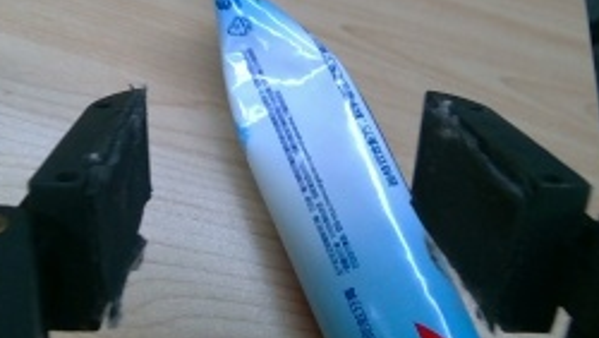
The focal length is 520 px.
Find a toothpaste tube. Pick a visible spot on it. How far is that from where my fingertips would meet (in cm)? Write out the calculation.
Where the fingertips would meet: at (282, 142), depth: about 11.2 cm
Toothpaste tube: at (382, 293), depth: about 14.1 cm
Ahead = object depth - fingertip depth = 14.1 - 11.2 = 2.9 cm
Right of the fingertips: about 3.0 cm
Down from the fingertips: about 4.3 cm
Distance = sqrt(ahead^2 + right^2 + down^2) = sqrt(2.9^2 + 3.0^2 + 4.3^2) = 6.0 cm
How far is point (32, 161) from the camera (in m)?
0.185
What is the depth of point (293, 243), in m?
0.161
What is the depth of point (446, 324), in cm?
13.5
